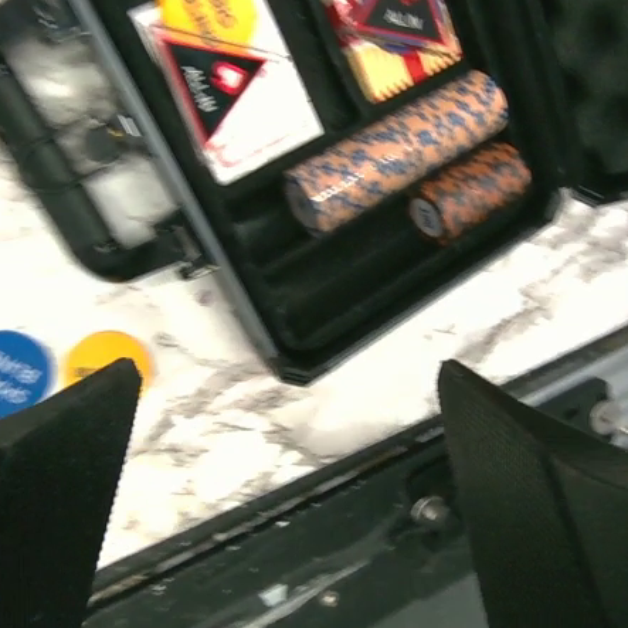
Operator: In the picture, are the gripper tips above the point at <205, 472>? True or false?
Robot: True.
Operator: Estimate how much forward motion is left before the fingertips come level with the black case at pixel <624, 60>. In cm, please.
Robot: 22.6 centimeters.
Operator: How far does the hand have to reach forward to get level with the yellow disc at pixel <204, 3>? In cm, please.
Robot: 20.3 centimeters more.
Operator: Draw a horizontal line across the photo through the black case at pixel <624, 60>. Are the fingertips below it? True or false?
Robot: True.
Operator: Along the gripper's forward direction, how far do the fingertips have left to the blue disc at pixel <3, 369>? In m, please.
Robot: 0.079 meters ahead.
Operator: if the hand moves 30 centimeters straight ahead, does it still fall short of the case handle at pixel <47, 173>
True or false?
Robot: false
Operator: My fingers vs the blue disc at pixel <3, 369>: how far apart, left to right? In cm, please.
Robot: Approximately 15.7 centimeters to the left.
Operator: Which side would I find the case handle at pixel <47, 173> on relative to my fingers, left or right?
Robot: For the case handle at pixel <47, 173>, it's left.
